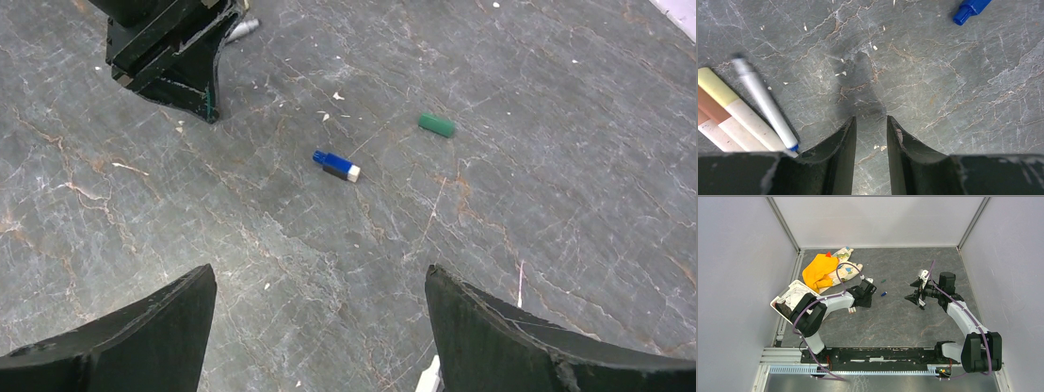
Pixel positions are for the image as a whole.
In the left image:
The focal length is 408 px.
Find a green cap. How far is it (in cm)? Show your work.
Position in the image: (436, 125)
Endpoints: (420, 119), (455, 131)
Size in pixels = sqrt((455 - 420)^2 + (131 - 119)^2) = 37 px
Actual size ≈ 3.2 cm
Depth = focal length * actual size / size in pixels = 408 * 3.2 / 37 = 35.3 cm
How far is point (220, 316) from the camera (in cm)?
29.5
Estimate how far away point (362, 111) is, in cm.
36.3
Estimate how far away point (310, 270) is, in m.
0.309
